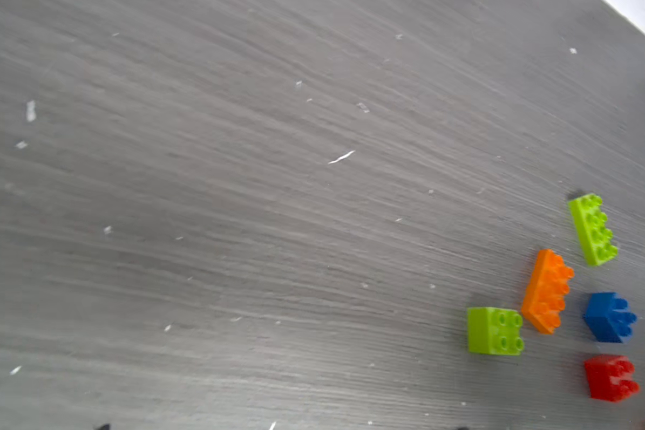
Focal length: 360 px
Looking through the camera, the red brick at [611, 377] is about 31.3 centimeters away.
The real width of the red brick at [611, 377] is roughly 4.0 centimeters.
